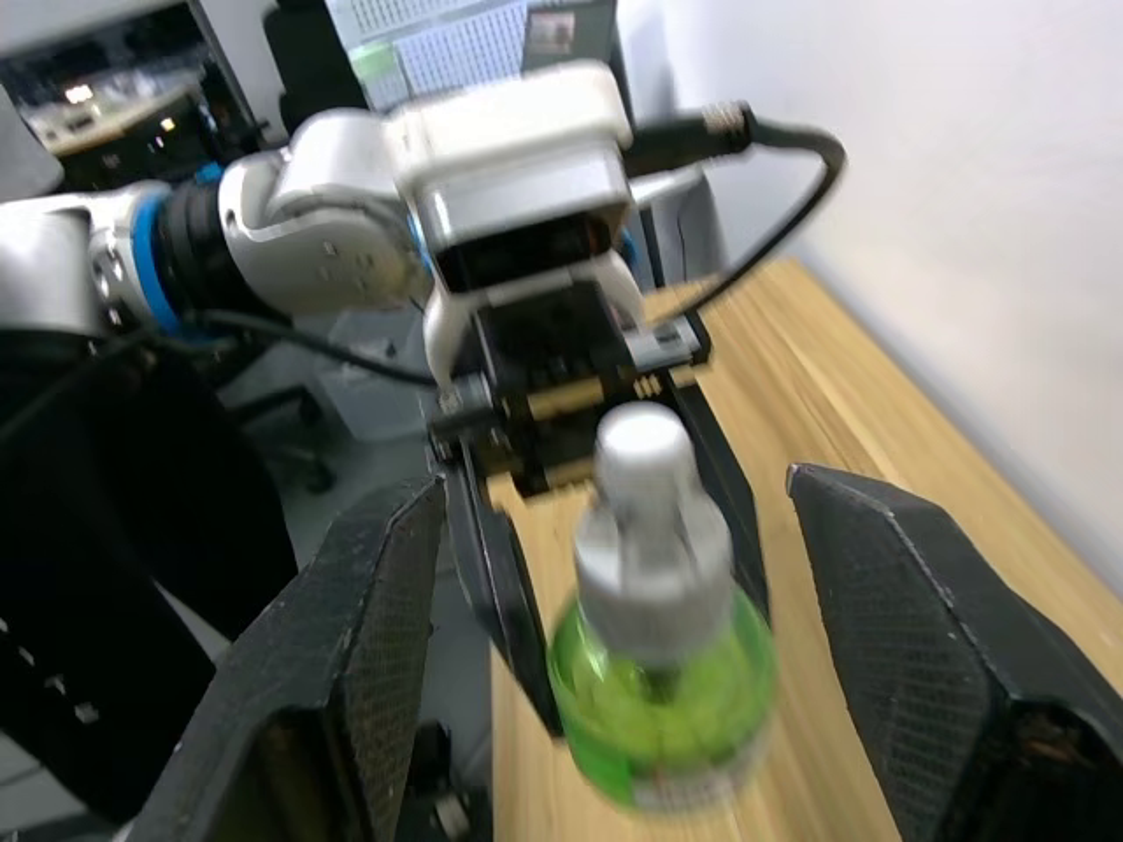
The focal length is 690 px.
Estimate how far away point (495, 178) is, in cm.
13.7
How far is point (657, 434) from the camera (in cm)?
9.8
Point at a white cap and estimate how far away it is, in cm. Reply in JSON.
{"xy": [657, 586], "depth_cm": 10.6}
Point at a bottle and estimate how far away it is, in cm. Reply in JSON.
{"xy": [660, 656], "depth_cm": 11.8}
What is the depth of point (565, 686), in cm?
13.3
